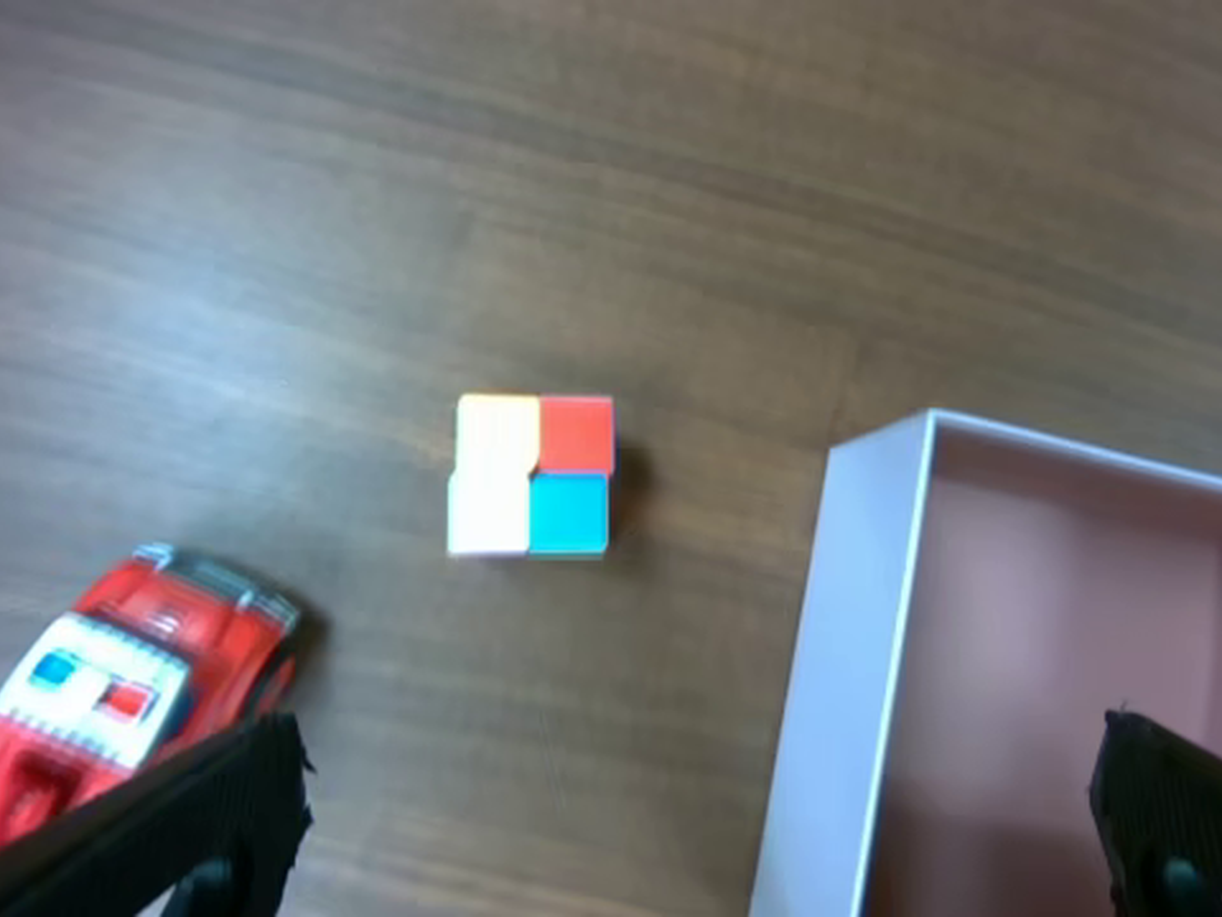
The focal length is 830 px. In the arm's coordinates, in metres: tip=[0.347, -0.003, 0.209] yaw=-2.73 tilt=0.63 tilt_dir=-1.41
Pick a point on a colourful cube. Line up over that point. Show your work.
Colourful cube: pixel (535, 441)
Spot straight below the gripper: (595, 635)
Error right in the picture ≈ -0.023 m
Error up in the picture ≈ 0.064 m
Picture right, in the arm's axes = (cos(yaw), sin(yaw)) = (cos(-2.73), sin(-2.73)) = (-0.916, -0.400)
Picture up, in the arm's axes = (-sin(yaw), cos(yaw)) = (0.400, -0.916)
Move = error right · picture right + error up · picture up = -0.023 · (-0.916, -0.400) + 0.064 · (0.400, -0.916) = (0.047, -0.049) m
New position = tip + move = (0.347, -0.003) + (0.047, -0.049) = (0.394, -0.052) m
Distance to move = √(0.047² + (-0.049)²) = 0.068 m
Lined up to begin with (within 0.02 m)? 0.068 ≥ 0.02, so no
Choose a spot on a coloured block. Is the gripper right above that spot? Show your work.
Coloured block: pixel (568, 495)
Spot straight below the gripper: (595, 635)
Error right in the picture ≈ -0.012 m
Error up in the picture ≈ 0.048 m
Picture right, in the arm's axes = (cos(yaw), sin(yaw)) = (cos(-2.73), sin(-2.73)) = (-0.916, -0.400)
Picture up, in the arm's axes = (-sin(yaw), cos(yaw)) = (0.400, -0.916)
Move = error right · picture right + error up · picture up = -0.012 · (-0.916, -0.400) + 0.048 · (0.400, -0.916) = (0.030, -0.039) m
New position = tip + move = (0.347, -0.003) + (0.030, -0.039) = (0.377, -0.042) m
Distance to move = √(0.030² + (-0.039)²) = 0.049 m
Lined up (within 0.02 m)? 0.049 ≥ 0.02, so no
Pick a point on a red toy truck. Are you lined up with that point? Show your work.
Red toy truck: pixel (161, 663)
Spot straight below the gripper: (595, 635)
Error right in the picture ≈ -0.129 m
Error up in the picture ≈ -0.005 m
Picture right, in the arm's axes = (cos(yaw), sin(yaw)) = (cos(-2.73), sin(-2.73)) = (-0.916, -0.400)
Picture up, in the arm's axes = (-sin(yaw), cos(yaw)) = (0.400, -0.916)
Move = error right · picture right + error up · picture up = -0.129 · (-0.916, -0.400) + (-0.005) · (0.400, -0.916) = (0.116, 0.056) m
New position = tip + move = (0.347, -0.003) + (0.116, 0.056) = (0.463, 0.053) m
Distance to move = √(0.116² + 0.056²) = 0.129 m
Lined up (within 0.02 m)? 0.129 ≥ 0.02, so no
